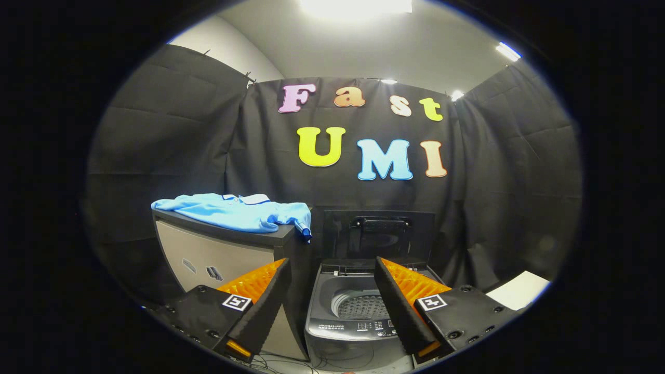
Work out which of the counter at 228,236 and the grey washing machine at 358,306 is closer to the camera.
counter

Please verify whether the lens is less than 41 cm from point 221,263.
yes

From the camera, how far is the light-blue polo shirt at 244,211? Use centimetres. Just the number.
31.8

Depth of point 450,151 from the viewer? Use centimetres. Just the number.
102.1

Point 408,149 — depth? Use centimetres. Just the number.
104.2

